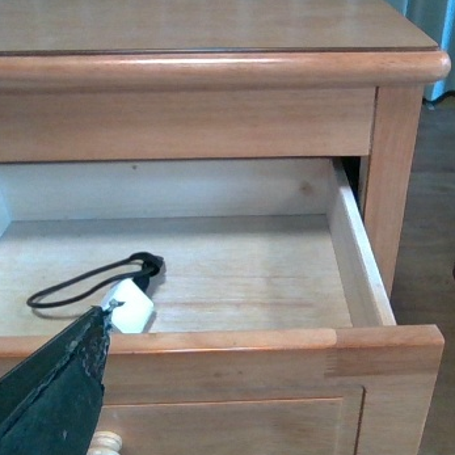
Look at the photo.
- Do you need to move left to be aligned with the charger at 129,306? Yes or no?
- Yes
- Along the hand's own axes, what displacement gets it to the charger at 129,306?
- Left 120 millimeters, down 208 millimeters, forward 241 millimeters
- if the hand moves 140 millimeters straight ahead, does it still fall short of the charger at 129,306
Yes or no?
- Yes
